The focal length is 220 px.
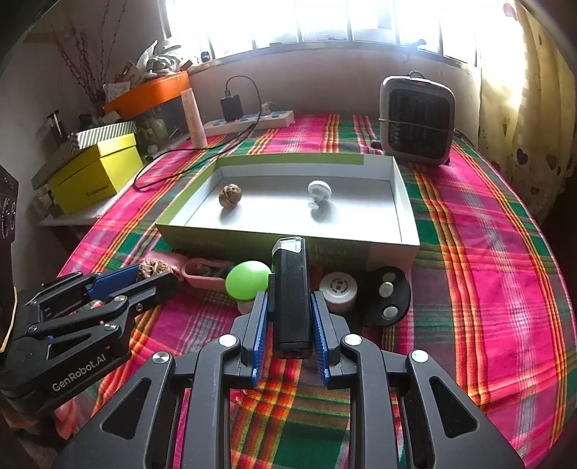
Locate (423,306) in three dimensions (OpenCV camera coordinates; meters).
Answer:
(0.103, 0.049, 0.140)

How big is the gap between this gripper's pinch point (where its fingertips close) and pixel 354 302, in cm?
4.8

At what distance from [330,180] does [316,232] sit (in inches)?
3.62

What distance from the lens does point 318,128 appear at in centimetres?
42.8

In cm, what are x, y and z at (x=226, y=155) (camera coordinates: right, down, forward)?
(-11.3, -16.1, 38.1)

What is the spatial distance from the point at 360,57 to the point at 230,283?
25.02 inches

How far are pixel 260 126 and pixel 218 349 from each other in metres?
0.500

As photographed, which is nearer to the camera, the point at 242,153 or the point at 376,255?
the point at 376,255

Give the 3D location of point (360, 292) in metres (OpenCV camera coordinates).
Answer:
(0.052, 0.036, 0.149)

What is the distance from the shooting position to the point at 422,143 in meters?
0.254

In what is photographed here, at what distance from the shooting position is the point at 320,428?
0.312 feet

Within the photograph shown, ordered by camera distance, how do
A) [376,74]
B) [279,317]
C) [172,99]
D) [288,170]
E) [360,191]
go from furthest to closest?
1. [172,99]
2. [376,74]
3. [288,170]
4. [360,191]
5. [279,317]

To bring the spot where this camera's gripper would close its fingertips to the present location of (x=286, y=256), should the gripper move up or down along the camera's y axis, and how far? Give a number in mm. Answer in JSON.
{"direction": "up", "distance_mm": 29}

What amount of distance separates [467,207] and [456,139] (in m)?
0.324

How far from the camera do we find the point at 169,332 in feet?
0.500

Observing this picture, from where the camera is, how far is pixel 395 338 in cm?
12.9

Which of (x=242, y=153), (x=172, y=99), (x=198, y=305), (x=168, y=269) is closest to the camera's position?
(x=168, y=269)

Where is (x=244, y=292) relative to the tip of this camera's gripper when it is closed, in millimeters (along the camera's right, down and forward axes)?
(-28, -4, 10)

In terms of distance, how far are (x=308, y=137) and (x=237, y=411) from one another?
42.7 centimetres

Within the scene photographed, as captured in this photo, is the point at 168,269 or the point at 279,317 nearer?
the point at 279,317

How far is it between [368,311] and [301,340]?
0.223 feet

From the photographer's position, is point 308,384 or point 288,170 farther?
point 288,170

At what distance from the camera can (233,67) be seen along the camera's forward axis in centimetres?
49.8

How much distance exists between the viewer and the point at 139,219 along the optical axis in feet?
0.918

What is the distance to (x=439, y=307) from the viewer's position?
136 mm

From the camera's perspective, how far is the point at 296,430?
0.096 meters

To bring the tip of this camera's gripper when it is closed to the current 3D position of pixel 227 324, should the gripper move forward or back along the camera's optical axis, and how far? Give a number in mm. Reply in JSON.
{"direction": "forward", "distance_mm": 25}
